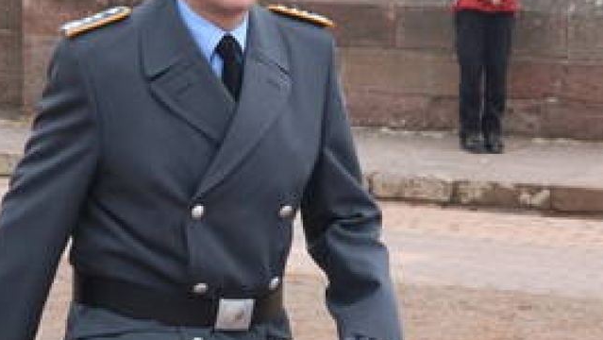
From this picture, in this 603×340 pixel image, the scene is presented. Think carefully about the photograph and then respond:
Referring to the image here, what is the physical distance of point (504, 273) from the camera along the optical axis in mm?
11317

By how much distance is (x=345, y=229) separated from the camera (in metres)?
5.27

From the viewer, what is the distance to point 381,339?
16.9 ft

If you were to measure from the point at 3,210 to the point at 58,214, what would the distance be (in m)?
0.15

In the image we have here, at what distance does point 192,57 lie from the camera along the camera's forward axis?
5075mm

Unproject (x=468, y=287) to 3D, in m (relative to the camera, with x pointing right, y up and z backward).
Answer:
(0.69, -0.49, -10.87)

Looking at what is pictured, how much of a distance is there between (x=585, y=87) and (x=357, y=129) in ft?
4.56

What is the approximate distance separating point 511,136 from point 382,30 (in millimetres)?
964

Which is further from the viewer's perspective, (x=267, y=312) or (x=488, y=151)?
(x=488, y=151)

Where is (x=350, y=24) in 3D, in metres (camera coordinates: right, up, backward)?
(0.28, 0.84, -15.15)

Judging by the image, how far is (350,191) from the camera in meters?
5.27

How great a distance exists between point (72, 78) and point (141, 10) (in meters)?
0.23

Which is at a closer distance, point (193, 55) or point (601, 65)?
point (193, 55)

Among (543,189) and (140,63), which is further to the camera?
(543,189)

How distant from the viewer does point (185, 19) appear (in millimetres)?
5117

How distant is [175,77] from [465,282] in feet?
19.9

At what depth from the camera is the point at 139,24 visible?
5.15 metres

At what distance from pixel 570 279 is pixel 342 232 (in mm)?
6084

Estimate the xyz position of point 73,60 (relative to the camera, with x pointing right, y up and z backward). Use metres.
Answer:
(-0.44, 0.21, -5.07)

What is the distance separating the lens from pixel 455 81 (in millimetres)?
15125

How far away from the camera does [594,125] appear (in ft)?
48.8
